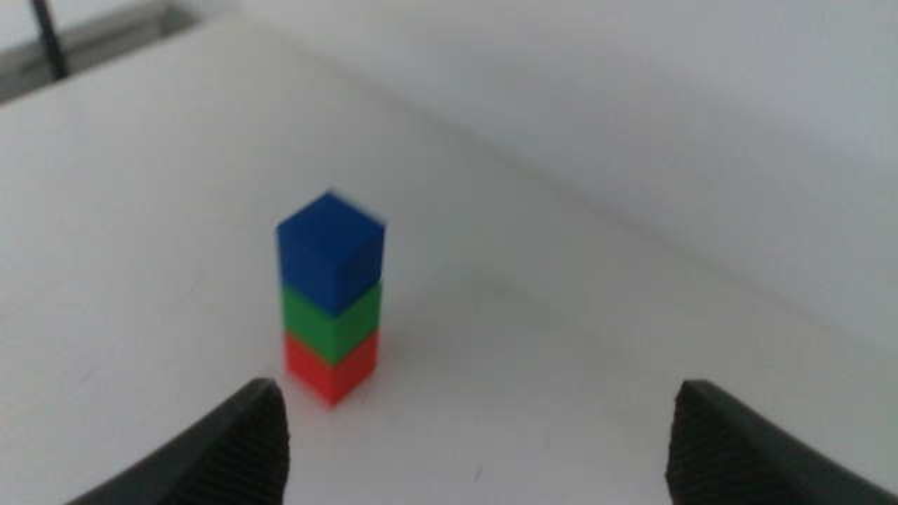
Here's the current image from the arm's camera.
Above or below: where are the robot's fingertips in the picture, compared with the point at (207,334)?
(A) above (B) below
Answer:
B
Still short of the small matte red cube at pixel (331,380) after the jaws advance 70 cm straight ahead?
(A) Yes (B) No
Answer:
B
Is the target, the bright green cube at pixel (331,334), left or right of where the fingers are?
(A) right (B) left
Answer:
B
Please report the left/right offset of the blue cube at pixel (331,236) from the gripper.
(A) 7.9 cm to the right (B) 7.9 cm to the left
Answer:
B
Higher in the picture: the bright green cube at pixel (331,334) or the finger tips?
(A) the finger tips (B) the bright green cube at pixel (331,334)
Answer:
B
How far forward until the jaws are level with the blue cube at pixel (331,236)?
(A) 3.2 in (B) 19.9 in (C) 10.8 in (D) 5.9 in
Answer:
C
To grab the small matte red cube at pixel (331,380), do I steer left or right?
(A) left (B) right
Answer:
A
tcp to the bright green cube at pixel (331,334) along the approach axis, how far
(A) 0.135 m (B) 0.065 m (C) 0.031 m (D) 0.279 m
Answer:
D
